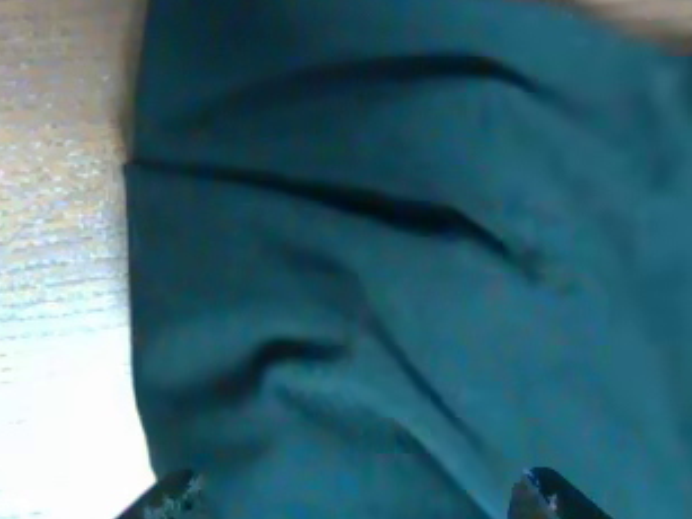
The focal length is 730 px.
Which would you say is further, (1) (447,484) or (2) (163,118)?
(1) (447,484)

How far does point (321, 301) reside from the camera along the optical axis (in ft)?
0.73

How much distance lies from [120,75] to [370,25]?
7.4cm

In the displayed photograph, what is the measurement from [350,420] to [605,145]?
4.75 inches

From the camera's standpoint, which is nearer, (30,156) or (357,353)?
(30,156)

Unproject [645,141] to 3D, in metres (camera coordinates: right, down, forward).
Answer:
(0.099, -0.039, 0.237)

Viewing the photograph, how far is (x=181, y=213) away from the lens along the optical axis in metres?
0.21

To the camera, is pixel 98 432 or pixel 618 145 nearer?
pixel 98 432

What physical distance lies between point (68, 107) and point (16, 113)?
0.045 feet

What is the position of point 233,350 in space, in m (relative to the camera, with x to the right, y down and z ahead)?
(-0.033, 0.027, 0.218)

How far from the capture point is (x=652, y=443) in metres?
0.24

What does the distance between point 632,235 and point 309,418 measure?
0.12m

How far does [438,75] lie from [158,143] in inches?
3.44

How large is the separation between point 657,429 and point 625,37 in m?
0.13

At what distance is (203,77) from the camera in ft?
0.69

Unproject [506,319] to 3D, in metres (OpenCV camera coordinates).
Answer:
(0.052, 0.019, 0.235)

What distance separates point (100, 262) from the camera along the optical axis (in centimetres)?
21.0

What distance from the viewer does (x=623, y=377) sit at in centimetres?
24.2

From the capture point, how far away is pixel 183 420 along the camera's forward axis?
217 millimetres

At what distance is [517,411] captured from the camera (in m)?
0.24

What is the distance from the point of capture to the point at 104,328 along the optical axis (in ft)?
0.70
